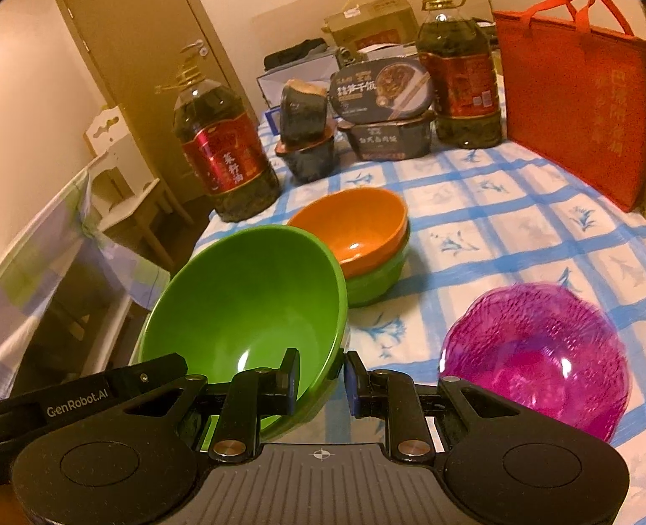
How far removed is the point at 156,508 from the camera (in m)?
0.03

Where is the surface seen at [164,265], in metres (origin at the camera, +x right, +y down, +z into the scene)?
(-0.846, 0.004, 1.539)

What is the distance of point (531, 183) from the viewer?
44.6 cm

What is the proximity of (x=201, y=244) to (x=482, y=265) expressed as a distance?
550mm

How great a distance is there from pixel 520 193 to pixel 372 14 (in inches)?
51.59

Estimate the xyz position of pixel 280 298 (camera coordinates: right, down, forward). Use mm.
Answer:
(-28, 24, 207)

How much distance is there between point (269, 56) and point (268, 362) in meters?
1.79

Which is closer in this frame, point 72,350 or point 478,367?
point 478,367

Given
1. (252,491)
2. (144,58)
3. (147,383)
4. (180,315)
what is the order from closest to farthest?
(252,491) → (147,383) → (180,315) → (144,58)

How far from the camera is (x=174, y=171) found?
2.08m

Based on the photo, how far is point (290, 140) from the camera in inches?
23.99

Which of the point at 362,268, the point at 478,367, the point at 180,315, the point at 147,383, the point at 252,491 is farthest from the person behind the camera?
the point at 362,268

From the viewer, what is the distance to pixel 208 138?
54.4 cm

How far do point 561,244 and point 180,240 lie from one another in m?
1.91

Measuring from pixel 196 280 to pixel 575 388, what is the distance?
34.3 cm

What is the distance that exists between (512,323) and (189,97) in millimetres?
639

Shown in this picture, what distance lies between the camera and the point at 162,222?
2130mm

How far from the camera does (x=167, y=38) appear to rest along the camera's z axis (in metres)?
1.39

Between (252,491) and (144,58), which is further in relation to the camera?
(144,58)

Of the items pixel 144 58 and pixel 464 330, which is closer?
pixel 464 330

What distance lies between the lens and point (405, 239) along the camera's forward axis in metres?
0.33

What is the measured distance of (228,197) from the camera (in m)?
0.63

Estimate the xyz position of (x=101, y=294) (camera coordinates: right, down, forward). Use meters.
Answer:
(-0.822, 0.104, 0.951)
